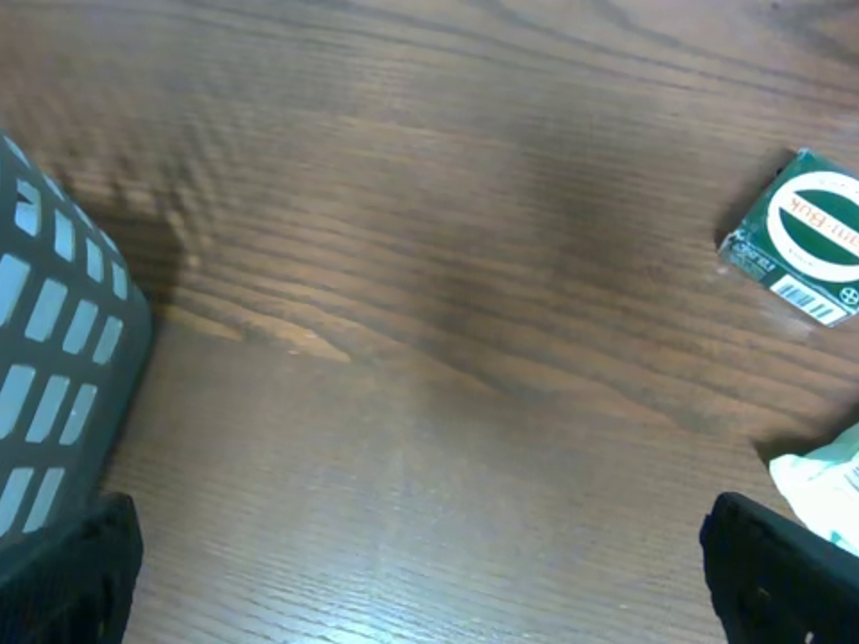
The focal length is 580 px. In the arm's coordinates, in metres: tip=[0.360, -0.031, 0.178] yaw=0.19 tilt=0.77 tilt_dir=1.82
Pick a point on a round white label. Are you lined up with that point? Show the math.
Round white label: pixel (829, 181)
Going straight down, the gripper lands at: (438, 518)
Offset right in the picture ≈ 0.191 m
Offset up in the picture ≈ 0.157 m
Picture right, in the arm's axes = (cos(yaw), sin(yaw)) = (cos(0.19), sin(0.19)) = (0.982, 0.189)
Picture up, in the arm's axes = (-sin(yaw), cos(yaw)) = (-0.189, 0.982)
Move = offset right × picture right + offset up × picture up = 0.191 × (0.982, 0.189) + 0.157 × (-0.189, 0.982) = (0.158, 0.190) m
Goal = tip + move = (0.360, -0.031) + (0.158, 0.190) = (0.518, 0.159) m
Length of the move = √(0.158² + 0.190²) = 0.247 m
Lined up (within 0.02 m)? 0.247 ≥ 0.02, so no
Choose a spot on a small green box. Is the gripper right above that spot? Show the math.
Small green box: pixel (816, 242)
Going straight down, the gripper lands at: (438, 518)
Offset right in the picture ≈ 0.180 m
Offset up in the picture ≈ 0.124 m
Picture right, in the arm's axes = (cos(yaw), sin(yaw)) = (cos(0.19), sin(0.19)) = (0.982, 0.189)
Picture up, in the arm's axes = (-sin(yaw), cos(yaw)) = (-0.189, 0.982)
Move = offset right × picture right + offset up × picture up = 0.180 × (0.982, 0.189) + 0.124 × (-0.189, 0.982) = (0.153, 0.156) m
Goal = tip + move = (0.360, -0.031) + (0.153, 0.156) = (0.513, 0.125) m
Length of the move = √(0.153² + 0.156²) = 0.219 m
Lined up (within 0.02 m)? 0.219 ≥ 0.02, so no
